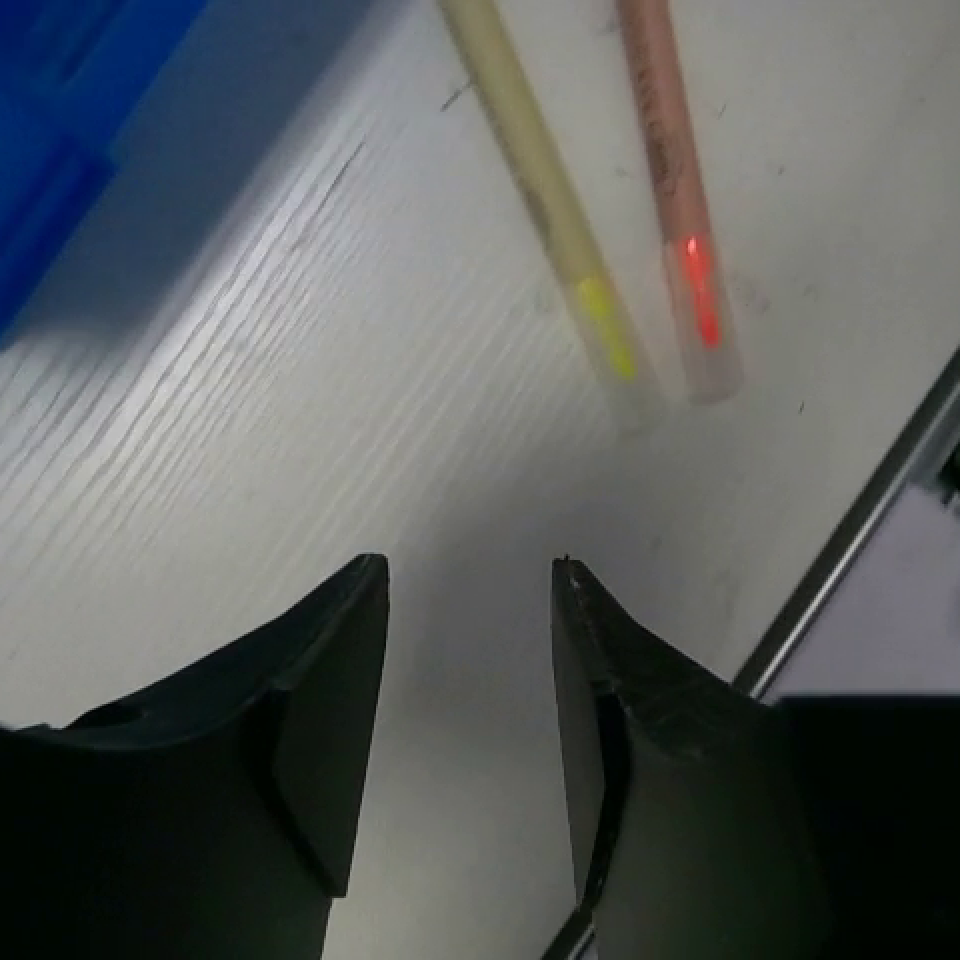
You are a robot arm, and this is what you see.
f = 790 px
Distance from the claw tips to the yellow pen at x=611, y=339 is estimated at 3 in.
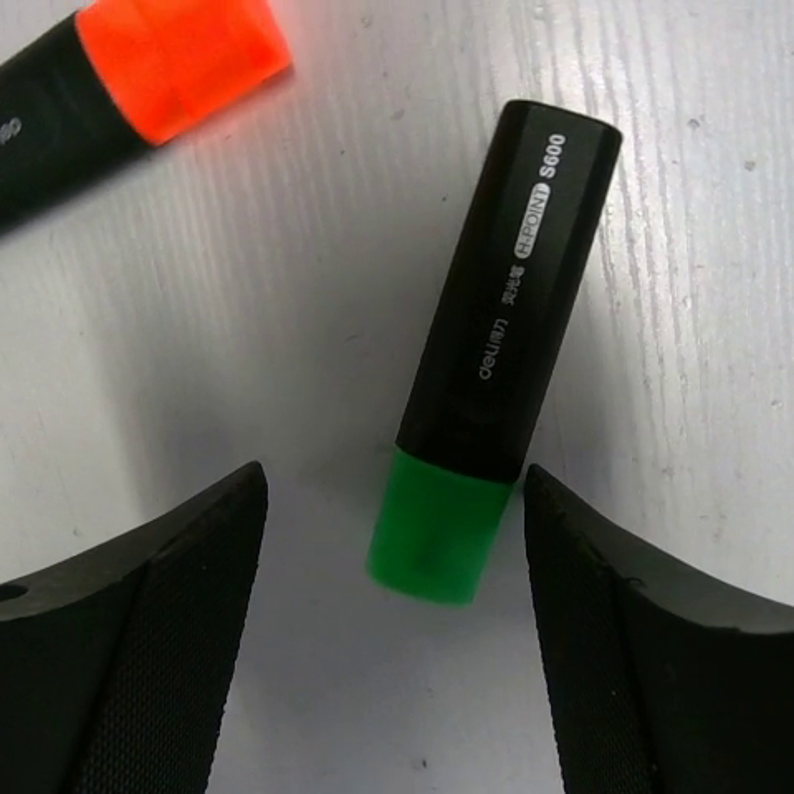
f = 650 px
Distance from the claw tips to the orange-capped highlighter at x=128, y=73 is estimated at 4 in.
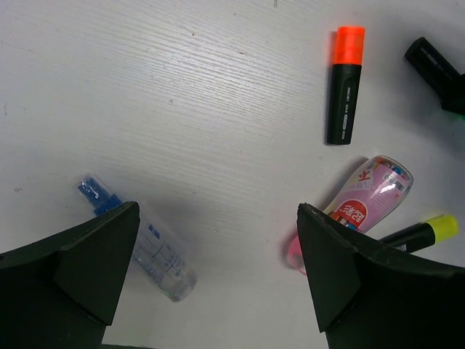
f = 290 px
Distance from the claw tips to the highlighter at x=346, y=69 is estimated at 8 in.
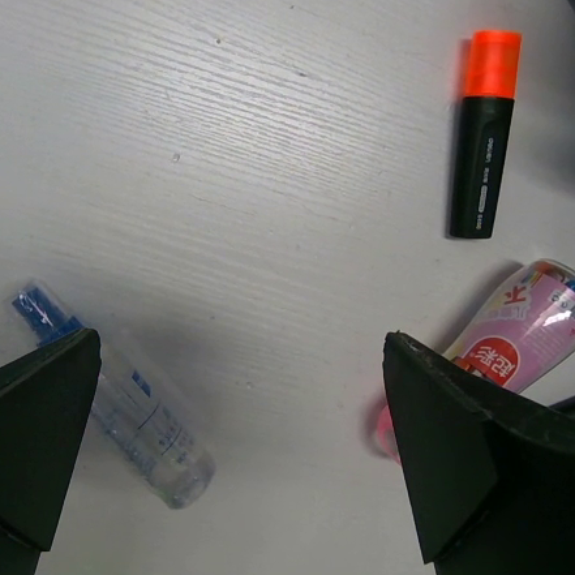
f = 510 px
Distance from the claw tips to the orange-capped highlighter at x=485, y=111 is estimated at 8 in.
